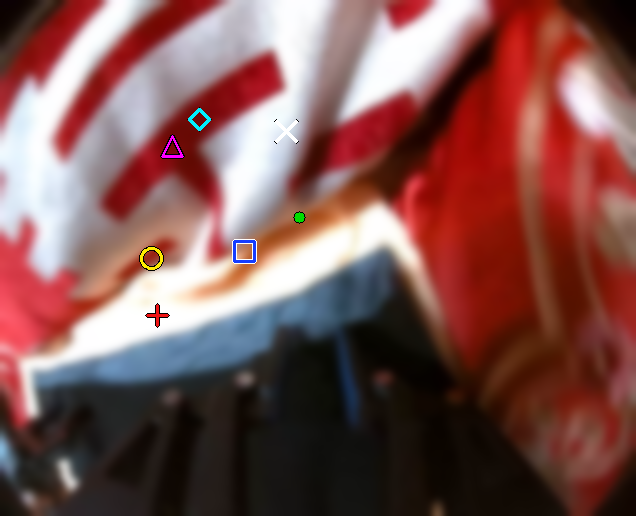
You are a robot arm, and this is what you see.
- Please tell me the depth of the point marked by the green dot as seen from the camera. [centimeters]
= 13
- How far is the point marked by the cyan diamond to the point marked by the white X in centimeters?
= 4
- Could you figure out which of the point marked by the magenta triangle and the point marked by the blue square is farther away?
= point marked by the blue square
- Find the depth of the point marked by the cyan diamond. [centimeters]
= 8
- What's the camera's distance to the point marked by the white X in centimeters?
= 9
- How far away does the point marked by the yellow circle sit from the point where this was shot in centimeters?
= 14
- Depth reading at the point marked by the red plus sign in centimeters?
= 18
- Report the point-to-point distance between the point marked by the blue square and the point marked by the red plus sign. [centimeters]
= 11
